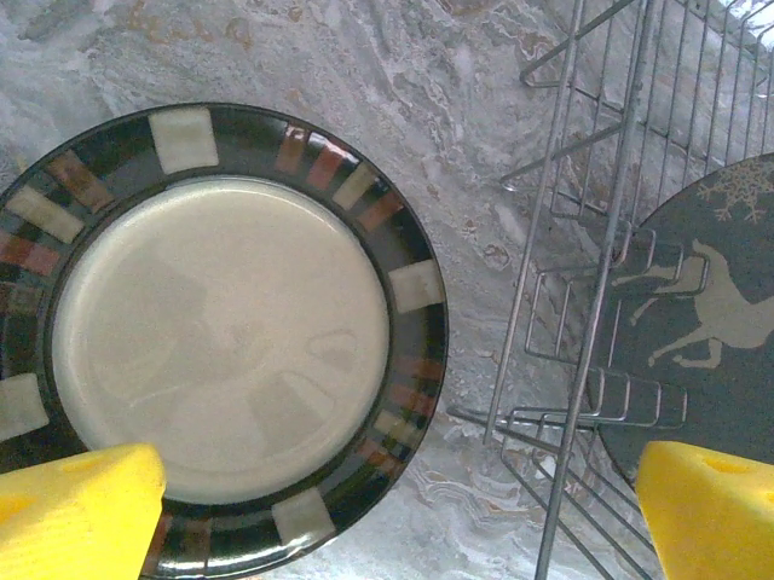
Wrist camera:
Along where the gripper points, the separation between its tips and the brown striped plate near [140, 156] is 14.4 cm.
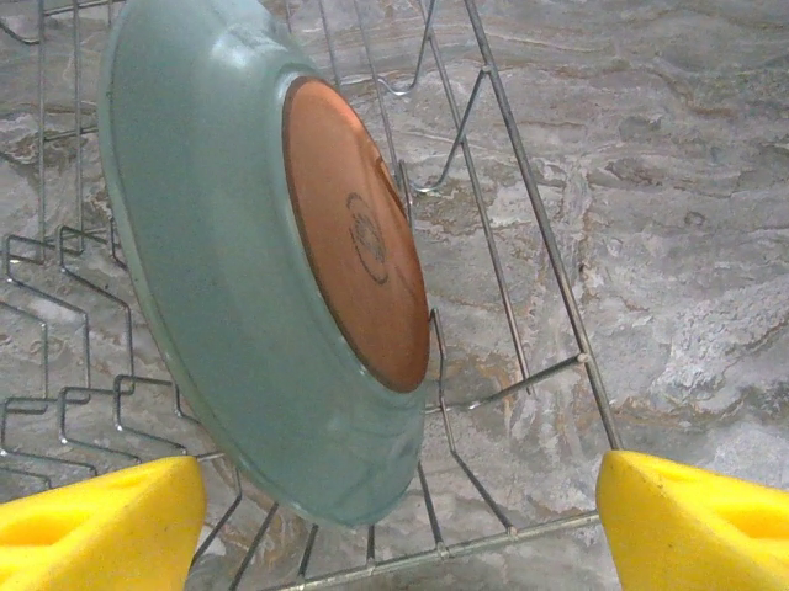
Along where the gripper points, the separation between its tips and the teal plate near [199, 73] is 6.3 cm.
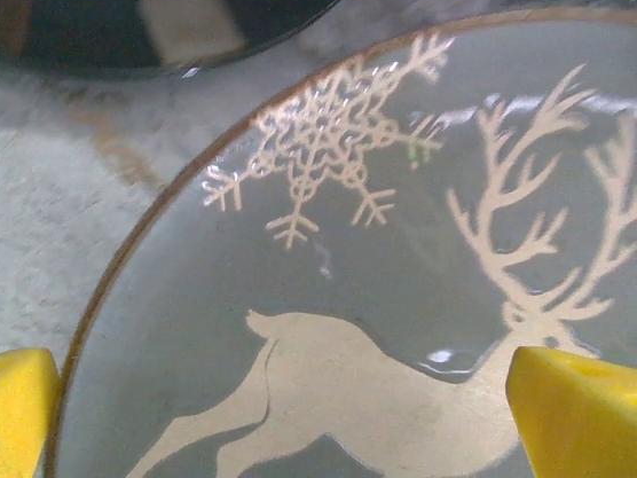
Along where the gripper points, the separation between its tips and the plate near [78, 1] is 7.4 cm.
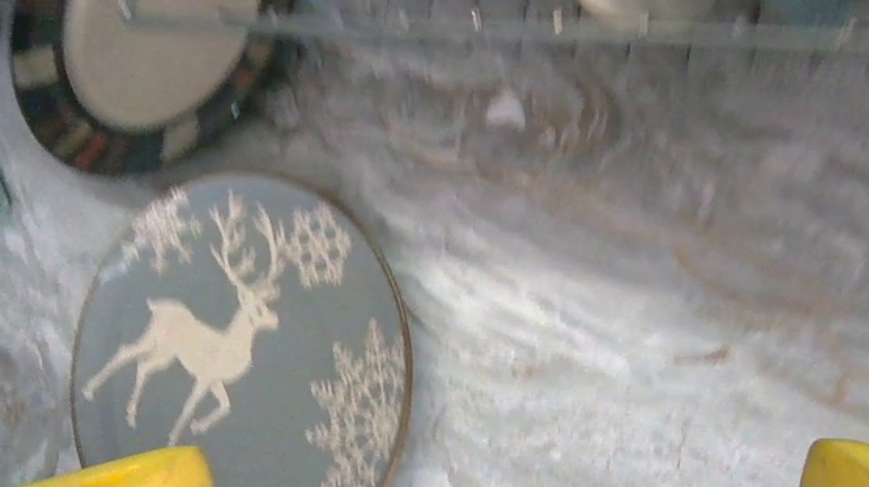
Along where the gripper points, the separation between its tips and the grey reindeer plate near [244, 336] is 20.6 cm.
